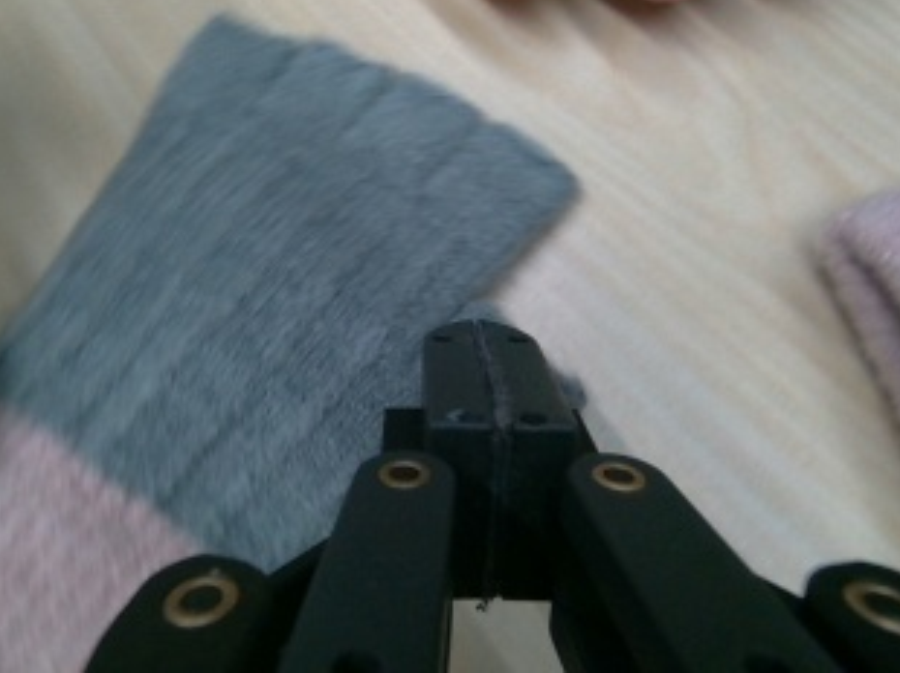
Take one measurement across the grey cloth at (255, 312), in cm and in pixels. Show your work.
Actual size ≈ 10.6 cm
Opposite edges: (137, 494), (410, 77)
Size in the image = √((410 − 137)² + (494 − 77)²) = 498 px
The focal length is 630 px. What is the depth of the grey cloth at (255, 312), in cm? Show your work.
Depth = focal length × actual size ÷ size in the image = 630 × 10.6 ÷ 498 = 13.4 cm
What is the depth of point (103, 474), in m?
0.11
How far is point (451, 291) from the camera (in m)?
0.12
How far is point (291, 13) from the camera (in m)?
0.16
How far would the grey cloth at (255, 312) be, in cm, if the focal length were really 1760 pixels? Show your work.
Depth = focal length × actual size ÷ size in the image = 1760 × 10.6 ÷ 498 = 37.5 cm
